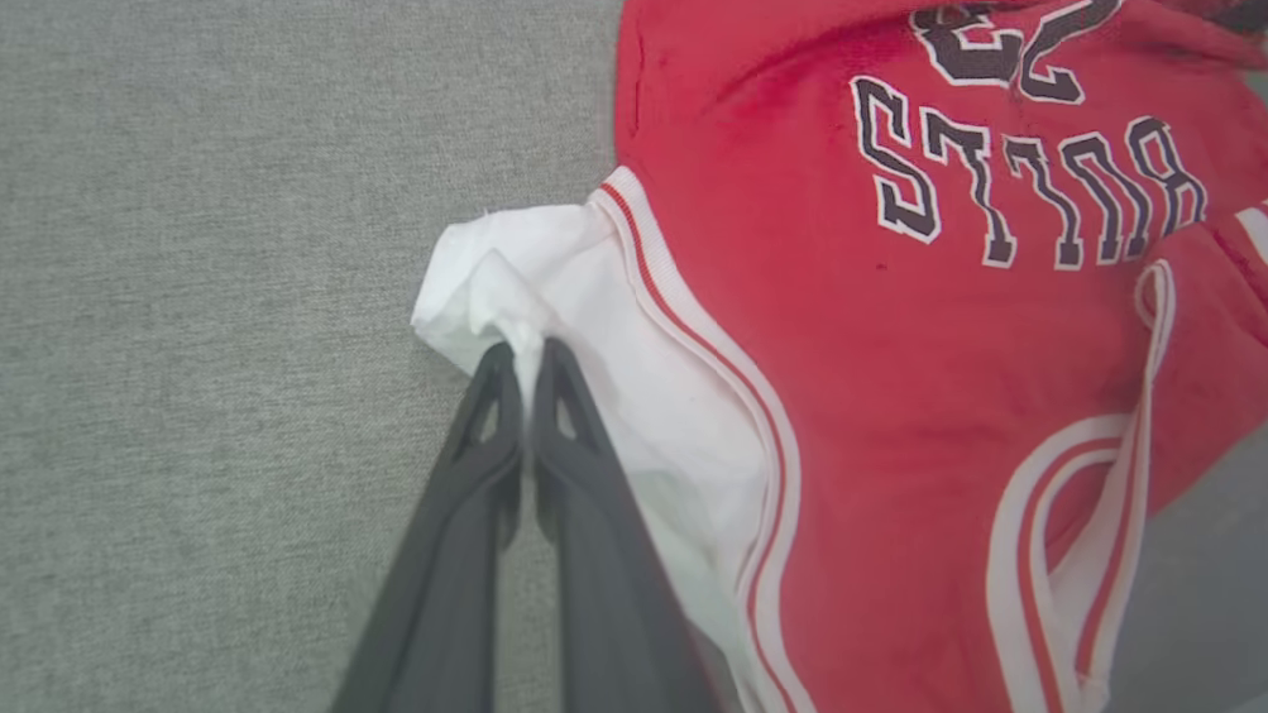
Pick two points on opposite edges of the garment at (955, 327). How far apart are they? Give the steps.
True size ≈ 23.1 cm
Opposite edges: (618, 87), (1183, 490)
Apparent size = √((1183 - 618)² + (490 - 87)²) = 694 px
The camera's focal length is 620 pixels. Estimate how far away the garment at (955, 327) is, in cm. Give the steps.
Distance = focal length × true size / apparent size = 620 × 23.1 / 694 = 20.6 cm
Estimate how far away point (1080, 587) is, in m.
0.167
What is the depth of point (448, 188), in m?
0.195
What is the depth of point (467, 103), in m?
0.209
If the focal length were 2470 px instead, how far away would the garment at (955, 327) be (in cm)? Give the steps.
Distance = focal length × true size / apparent size = 2470 × 23.1 / 694 = 82.2 cm
